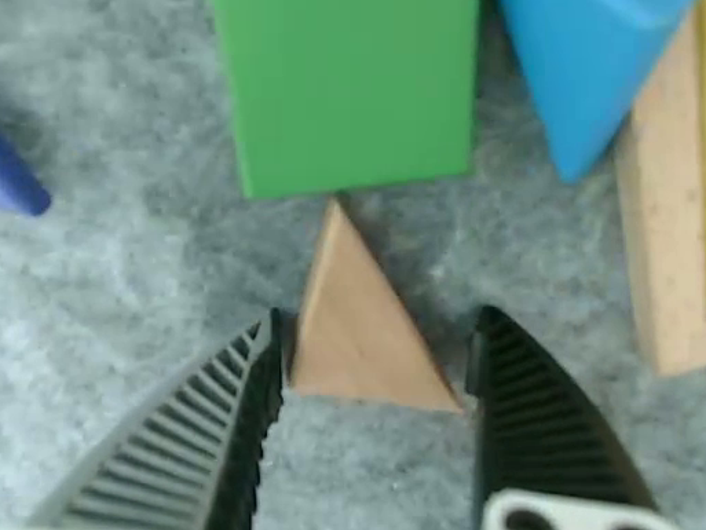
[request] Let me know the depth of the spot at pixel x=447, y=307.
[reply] Around 0.106 meters.
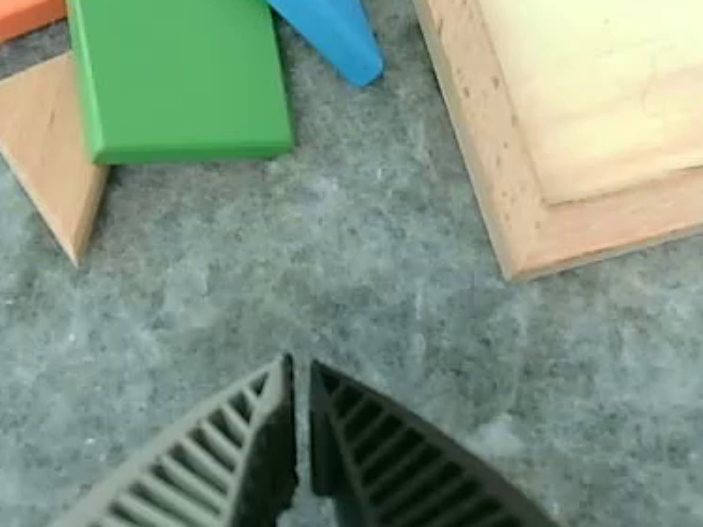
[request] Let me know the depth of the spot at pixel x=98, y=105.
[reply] Around 0.144 meters.
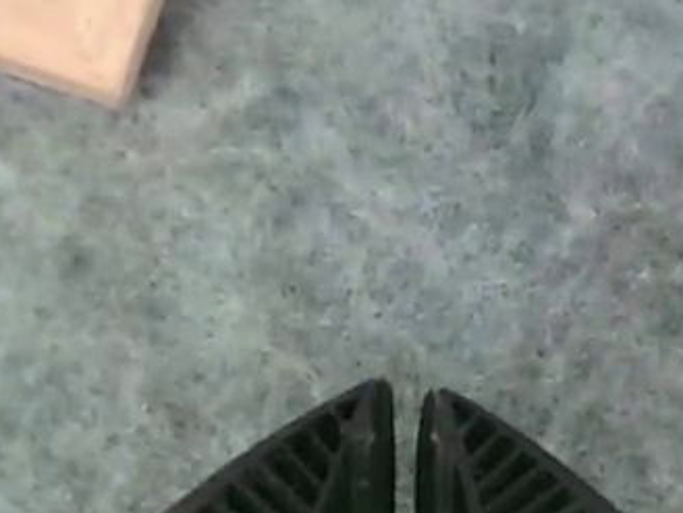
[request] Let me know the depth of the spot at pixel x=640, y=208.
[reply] Around 0.143 meters.
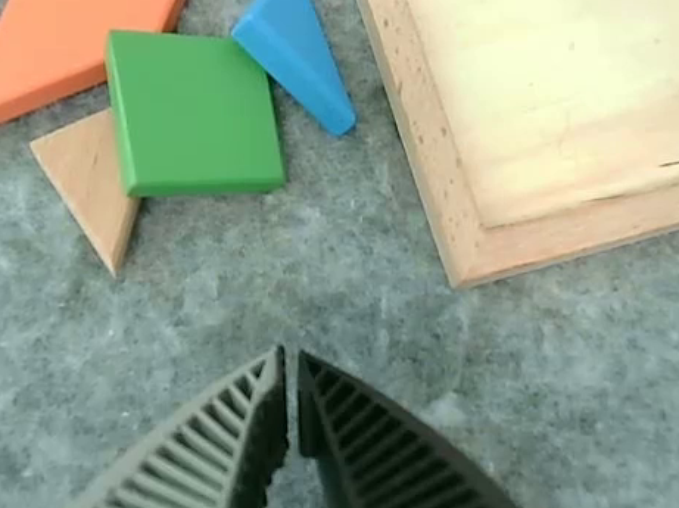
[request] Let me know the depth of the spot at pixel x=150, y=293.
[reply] Around 0.152 meters.
